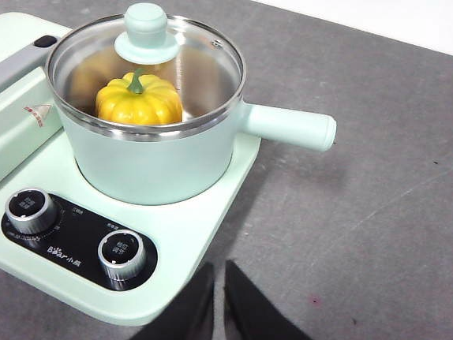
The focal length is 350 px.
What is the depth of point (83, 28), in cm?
30.9
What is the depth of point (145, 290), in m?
0.265
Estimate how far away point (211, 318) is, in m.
0.108
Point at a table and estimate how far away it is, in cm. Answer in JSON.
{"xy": [369, 221], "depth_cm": 39.0}
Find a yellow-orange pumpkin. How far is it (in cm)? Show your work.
Position in the image: (138, 100)
Opposite edges: (95, 98), (179, 98)
Apparent size = 179 - 95 = 84 px
Real size: about 7.7 cm
Distance = focal length * real size / apparent size = 350 * 7.7 / 84 = 32.1 cm
